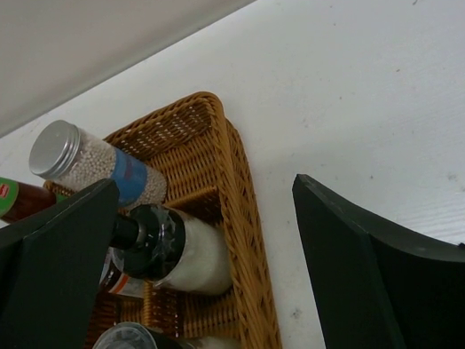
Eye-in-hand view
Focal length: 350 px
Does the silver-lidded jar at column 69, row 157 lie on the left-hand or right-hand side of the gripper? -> left
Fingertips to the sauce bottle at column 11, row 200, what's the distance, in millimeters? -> 302 mm
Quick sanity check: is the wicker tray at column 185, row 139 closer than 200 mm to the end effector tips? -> no
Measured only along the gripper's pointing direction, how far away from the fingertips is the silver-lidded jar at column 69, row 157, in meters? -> 0.112 m
